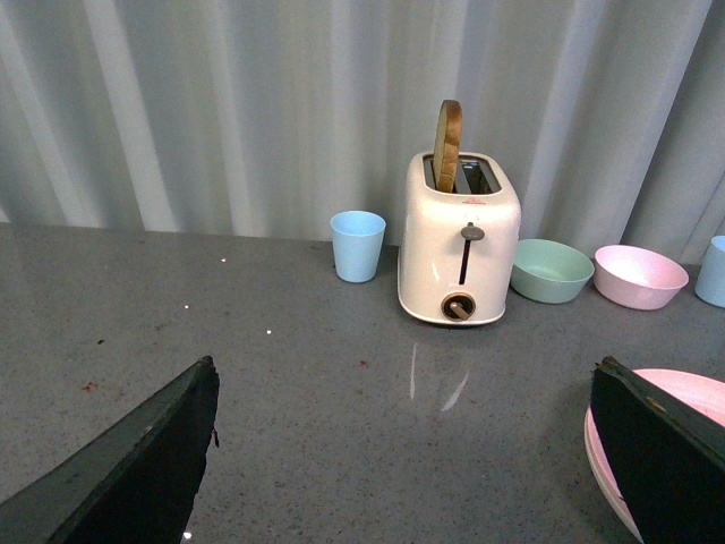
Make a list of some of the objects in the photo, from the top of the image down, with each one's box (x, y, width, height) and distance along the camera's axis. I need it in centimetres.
- bread slice: [433, 100, 29, 93]; 53.4 cm
- cream toaster: [398, 152, 123, 173]; 51.0 cm
- blue cup: [331, 211, 55, 72]; 61.3 cm
- blue cup: [696, 236, 29, 71]; 63.8 cm
- green bowl: [511, 239, 84, 65]; 70.9 cm
- pink bowl: [594, 245, 95, 66]; 67.7 cm

